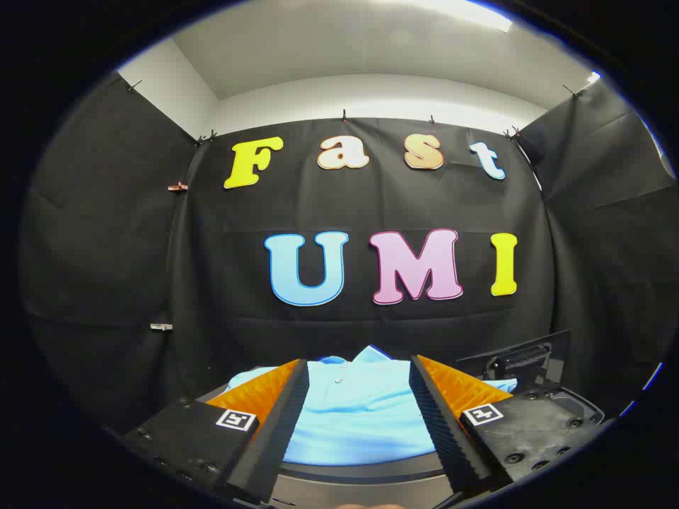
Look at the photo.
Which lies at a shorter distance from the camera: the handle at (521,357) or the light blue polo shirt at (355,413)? Comparing the handle at (521,357) and the light blue polo shirt at (355,413), the smaller distance from the camera belongs to the light blue polo shirt.
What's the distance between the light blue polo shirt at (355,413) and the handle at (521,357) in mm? The segment joining the light blue polo shirt at (355,413) and the handle at (521,357) has a length of 399mm.
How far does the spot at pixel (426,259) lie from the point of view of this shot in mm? In this image, the depth of the spot at pixel (426,259) is roughly 843mm.
